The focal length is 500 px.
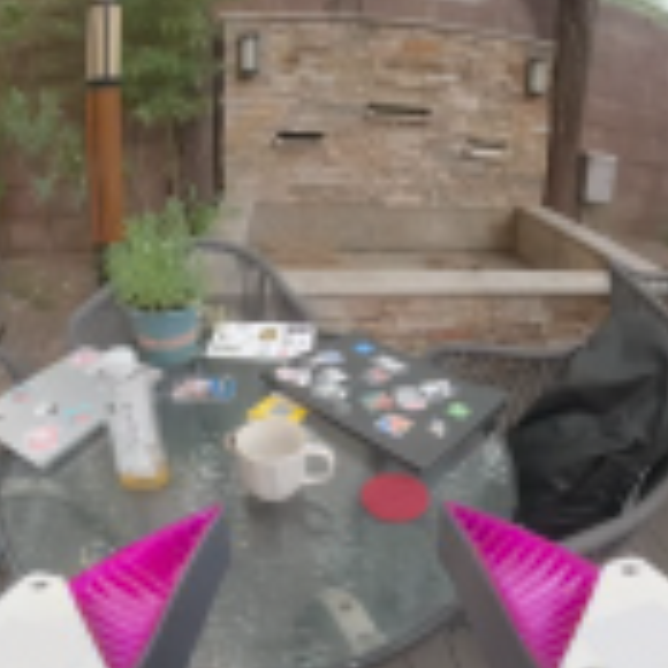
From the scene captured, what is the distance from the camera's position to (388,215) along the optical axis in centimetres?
348.7

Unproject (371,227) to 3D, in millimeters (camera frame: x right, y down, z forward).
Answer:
(265, -753, 3507)

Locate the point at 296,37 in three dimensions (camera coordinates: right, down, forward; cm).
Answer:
(-25.3, -196.5, 292.5)

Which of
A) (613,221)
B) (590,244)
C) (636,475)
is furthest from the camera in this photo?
(613,221)

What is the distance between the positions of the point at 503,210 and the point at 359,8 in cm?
182.4

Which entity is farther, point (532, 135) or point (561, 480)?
point (532, 135)

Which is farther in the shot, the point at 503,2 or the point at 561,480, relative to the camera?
the point at 503,2

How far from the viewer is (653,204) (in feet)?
12.267

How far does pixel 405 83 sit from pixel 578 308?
199.1 centimetres

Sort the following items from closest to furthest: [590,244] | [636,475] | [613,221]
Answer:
[636,475] < [590,244] < [613,221]

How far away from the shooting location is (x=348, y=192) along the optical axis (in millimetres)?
3450

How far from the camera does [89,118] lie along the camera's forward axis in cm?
238.0

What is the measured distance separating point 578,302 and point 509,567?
92.17 inches

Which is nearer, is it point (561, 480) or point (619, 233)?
point (561, 480)

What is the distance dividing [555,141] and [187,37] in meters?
2.705

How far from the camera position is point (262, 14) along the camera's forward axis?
2.824m

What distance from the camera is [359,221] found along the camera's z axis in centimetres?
347.6

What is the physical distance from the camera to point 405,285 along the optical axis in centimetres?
211.4

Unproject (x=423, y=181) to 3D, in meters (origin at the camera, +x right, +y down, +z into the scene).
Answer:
(0.643, -1.096, 3.474)

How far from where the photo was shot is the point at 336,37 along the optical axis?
295.2 cm

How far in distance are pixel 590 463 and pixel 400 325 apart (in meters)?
1.487

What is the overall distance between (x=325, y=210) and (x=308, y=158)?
1.253 ft

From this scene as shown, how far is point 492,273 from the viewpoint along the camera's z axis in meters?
2.251
